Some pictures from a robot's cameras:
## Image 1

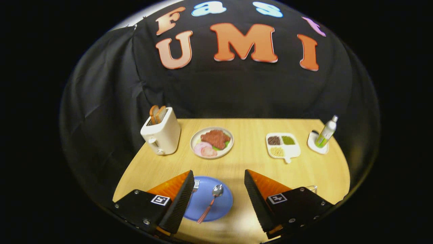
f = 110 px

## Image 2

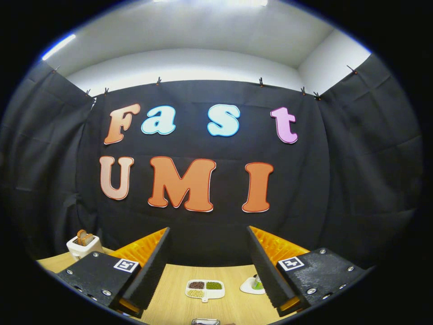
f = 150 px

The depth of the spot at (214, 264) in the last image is 0.64 m.
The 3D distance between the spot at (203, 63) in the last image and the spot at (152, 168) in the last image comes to 1.07 m.
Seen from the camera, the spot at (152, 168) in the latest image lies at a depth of 0.75 m.
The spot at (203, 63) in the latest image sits 0.99 m from the camera.
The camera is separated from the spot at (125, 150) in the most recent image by 0.77 m.
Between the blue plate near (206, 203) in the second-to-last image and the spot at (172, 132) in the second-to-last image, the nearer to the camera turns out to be the blue plate near (206, 203) in the second-to-last image.
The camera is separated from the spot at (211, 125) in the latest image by 0.80 m.
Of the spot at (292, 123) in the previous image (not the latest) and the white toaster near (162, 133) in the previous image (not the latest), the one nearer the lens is the white toaster near (162, 133) in the previous image (not the latest).
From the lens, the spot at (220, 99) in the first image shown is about 0.70 m away.
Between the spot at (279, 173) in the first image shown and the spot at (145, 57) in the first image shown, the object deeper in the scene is the spot at (145, 57) in the first image shown.
